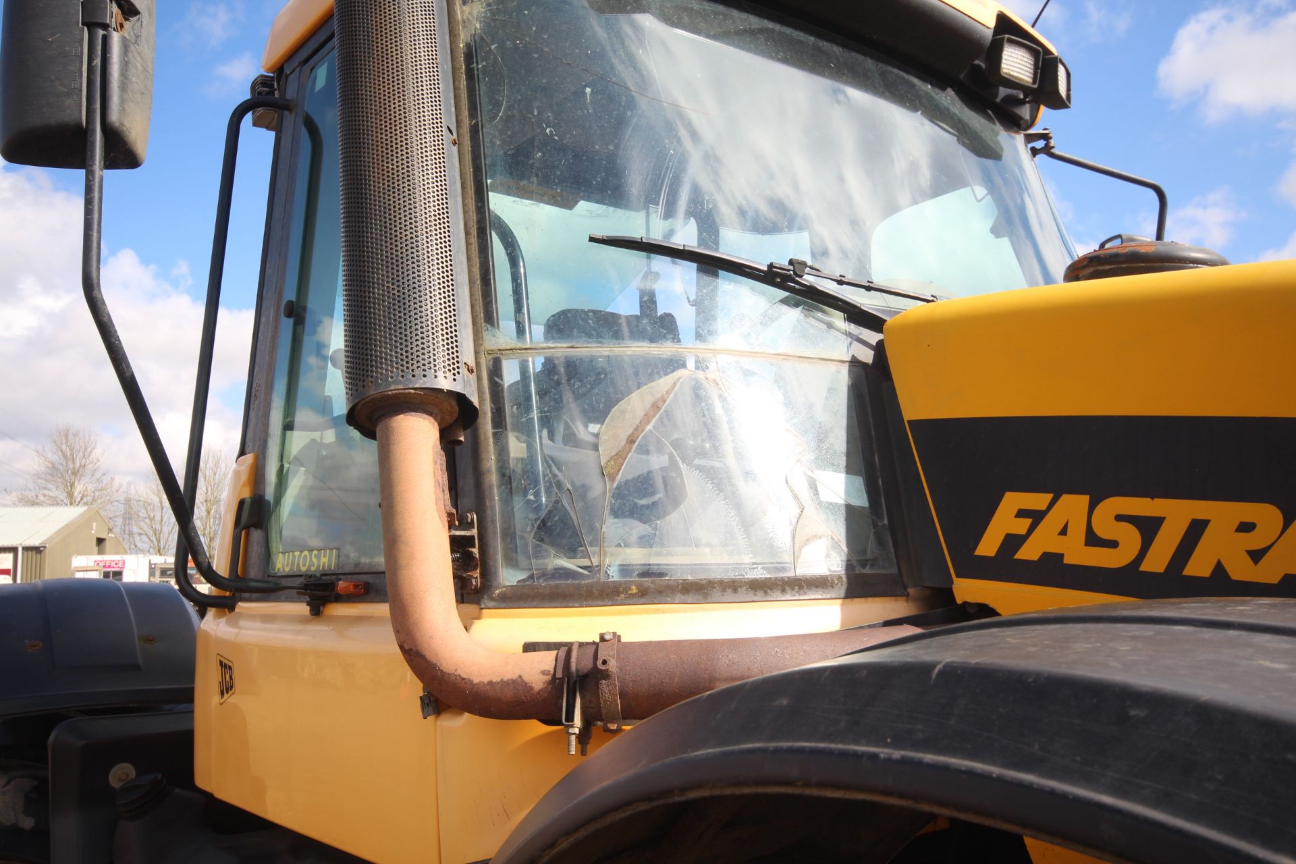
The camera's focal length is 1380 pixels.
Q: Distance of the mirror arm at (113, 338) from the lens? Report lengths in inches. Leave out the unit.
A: 90.6
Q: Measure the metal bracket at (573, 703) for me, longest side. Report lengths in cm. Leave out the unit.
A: 14.7
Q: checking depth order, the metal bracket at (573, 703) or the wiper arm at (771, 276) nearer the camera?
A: metal bracket
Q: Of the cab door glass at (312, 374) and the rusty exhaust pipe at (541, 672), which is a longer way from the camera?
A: cab door glass
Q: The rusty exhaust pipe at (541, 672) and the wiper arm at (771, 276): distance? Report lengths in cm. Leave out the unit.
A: 77.0
